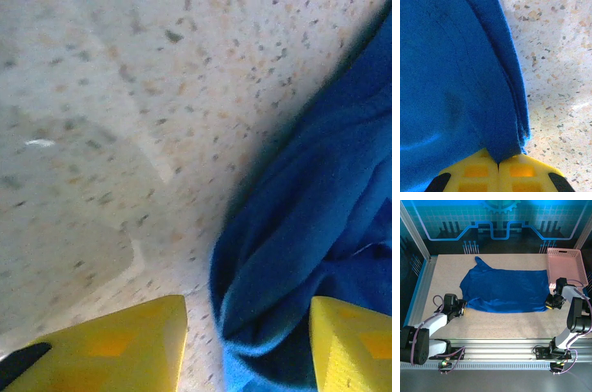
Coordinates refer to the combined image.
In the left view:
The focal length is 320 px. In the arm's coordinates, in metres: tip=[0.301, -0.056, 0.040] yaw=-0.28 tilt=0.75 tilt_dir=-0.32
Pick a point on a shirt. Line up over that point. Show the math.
Shirt: at (309, 245)
Spot straight below the gripper: (189, 262)
Error right in the picture ≈ 0.031 m
Error up in the picture ≈ 0.007 m
Picture right, in the arm's axes = (cos(yaw), sin(yaw)) = (cos(-0.28), sin(-0.28)) = (0.961, -0.276)
Picture up, in the arm's axes = (-sin(yaw), cos(yaw)) = (0.276, 0.961)
Move = error right * picture right + error up * picture up = 0.031 * (0.961, -0.276) + 0.007 * (0.276, 0.961) = (0.032, -0.002) m
Goal = tip + move = (0.301, -0.056) + (0.032, -0.002) = (0.333, -0.058) m
Length of the move = sqrt(0.032^2 + (-0.002)^2) = 0.032 m
Lined up before the move (within 0.02 m)? 0.032 >= 0.02, so no
